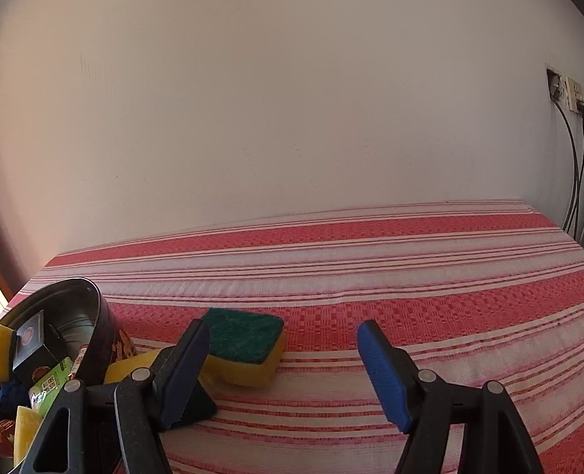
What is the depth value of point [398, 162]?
0.383 metres
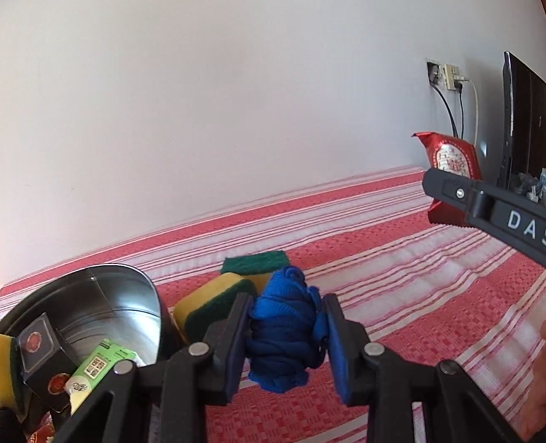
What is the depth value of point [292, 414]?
0.135 metres
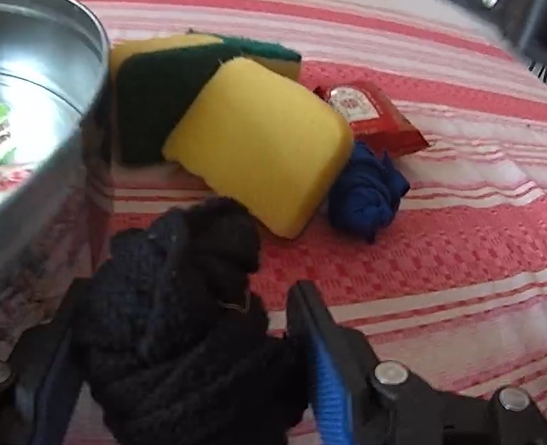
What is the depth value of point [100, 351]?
0.082 metres
